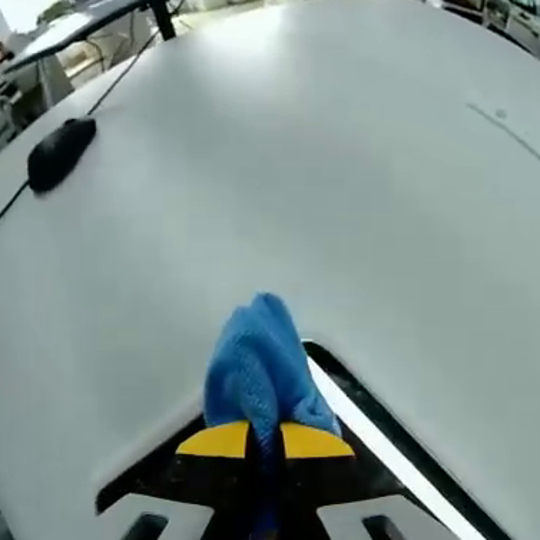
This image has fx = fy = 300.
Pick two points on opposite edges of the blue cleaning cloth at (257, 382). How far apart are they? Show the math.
Real span ≈ 4.8 cm
Opposite edges: (204, 406), (305, 361)
Span in pixels = √((305 - 204)² + (406 - 361)²) = 111 px
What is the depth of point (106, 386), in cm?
15.4
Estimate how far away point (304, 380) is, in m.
0.120
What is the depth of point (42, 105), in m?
1.374
